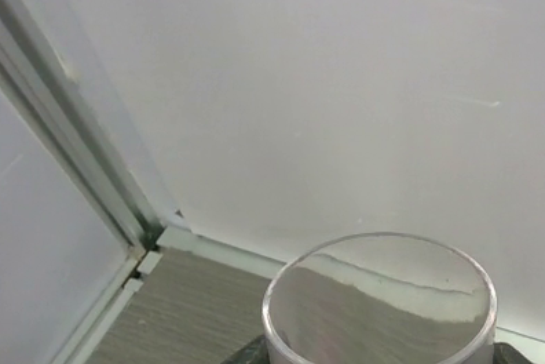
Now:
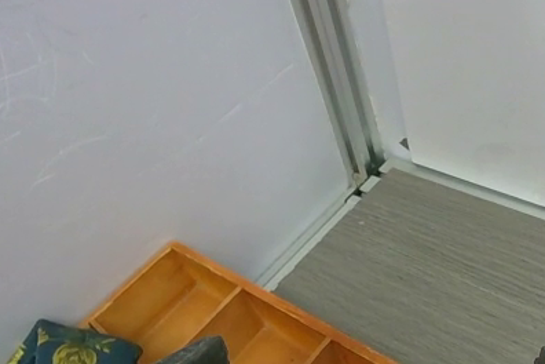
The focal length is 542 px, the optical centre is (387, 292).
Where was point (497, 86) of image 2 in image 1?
[262, 178]
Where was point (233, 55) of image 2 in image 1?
out of view
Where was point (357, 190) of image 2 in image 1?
[134, 272]
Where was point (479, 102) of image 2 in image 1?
[248, 190]
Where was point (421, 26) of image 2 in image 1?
[168, 118]
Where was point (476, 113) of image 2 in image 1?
[247, 199]
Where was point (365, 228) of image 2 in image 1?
[146, 328]
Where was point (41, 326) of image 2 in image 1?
out of view
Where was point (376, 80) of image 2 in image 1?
[131, 158]
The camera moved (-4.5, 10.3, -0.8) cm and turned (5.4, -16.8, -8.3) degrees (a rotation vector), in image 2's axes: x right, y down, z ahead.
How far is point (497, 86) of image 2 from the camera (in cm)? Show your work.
In image 1: (262, 178)
Lens distortion: small
Without the rotation = (262, 178) rotated by (-5.4, 16.8, 8.3) degrees = (437, 227)
Parallax in y = 227 − 86 = 141 px
Pixels from centre = 227 − 292 = -65 px
Depth = (focal length × move down − pixels from centre × move ahead) ÷ parallax = (542 × 10.3 − (-65) × (-0.8)) ÷ 141 = (5582.6 − 52) ÷ 141 = 5530.6 ÷ 141 = 39.2 cm
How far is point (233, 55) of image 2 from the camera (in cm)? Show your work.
In image 1: out of view, so can't triangulate
Depth ≈ 39.4 cm
